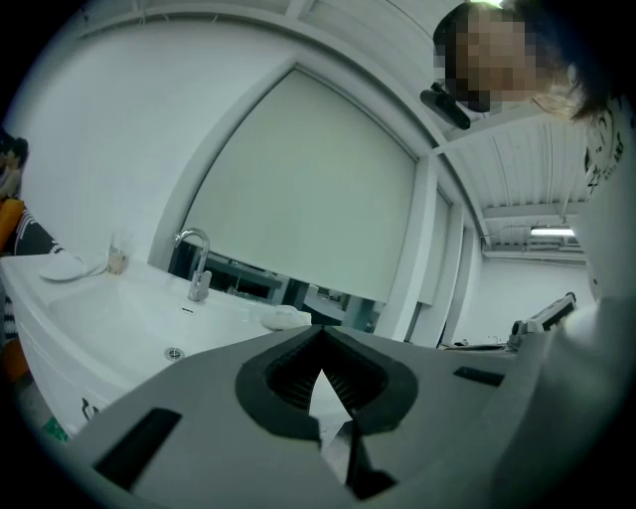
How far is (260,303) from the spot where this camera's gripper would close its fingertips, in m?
0.61

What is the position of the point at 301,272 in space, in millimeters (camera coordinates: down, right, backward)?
(118, -108, -891)

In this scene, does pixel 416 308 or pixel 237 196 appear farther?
pixel 416 308

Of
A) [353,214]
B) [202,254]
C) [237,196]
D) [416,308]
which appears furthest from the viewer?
[416,308]

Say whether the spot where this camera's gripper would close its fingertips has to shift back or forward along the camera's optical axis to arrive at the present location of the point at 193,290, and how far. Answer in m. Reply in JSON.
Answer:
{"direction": "forward", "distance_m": 0.326}

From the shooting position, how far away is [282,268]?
0.84 m

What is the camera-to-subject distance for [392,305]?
1.19 m

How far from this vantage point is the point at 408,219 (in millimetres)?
1327

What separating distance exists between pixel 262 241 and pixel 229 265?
68.0 centimetres

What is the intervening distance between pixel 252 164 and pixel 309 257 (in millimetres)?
642

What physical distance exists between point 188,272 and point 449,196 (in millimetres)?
3107

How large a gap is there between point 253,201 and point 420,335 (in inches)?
94.22

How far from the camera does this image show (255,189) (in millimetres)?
755

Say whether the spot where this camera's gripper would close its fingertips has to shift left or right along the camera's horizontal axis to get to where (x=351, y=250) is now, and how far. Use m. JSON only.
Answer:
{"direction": "right", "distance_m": 0.215}

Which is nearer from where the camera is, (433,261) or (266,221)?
(266,221)

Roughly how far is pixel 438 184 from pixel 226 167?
2368mm

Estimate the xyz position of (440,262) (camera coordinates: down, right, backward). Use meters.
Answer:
(0.130, 1.634, -1.701)

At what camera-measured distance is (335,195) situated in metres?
0.96

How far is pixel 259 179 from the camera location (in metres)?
0.76

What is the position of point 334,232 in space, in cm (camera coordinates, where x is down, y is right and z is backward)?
(-14.0, 9.8, -97.3)

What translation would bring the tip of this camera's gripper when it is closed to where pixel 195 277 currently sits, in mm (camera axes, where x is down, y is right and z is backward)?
(35, -455, -336)

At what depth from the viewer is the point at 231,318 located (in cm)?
47.9

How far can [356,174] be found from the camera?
40.71 inches

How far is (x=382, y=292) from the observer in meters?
1.20

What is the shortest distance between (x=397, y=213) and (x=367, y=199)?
1.278 feet

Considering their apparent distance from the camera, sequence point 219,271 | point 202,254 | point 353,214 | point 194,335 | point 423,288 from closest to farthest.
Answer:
point 194,335 < point 202,254 < point 353,214 < point 219,271 < point 423,288

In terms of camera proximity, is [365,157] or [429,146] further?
[429,146]
